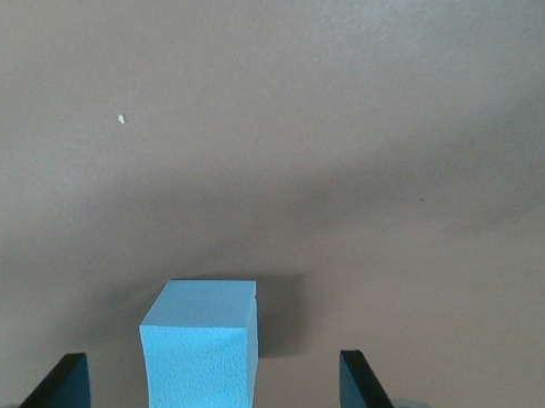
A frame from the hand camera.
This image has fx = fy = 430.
Could you estimate how far the blue block is from the fingertips of the gripper?
2.3 inches
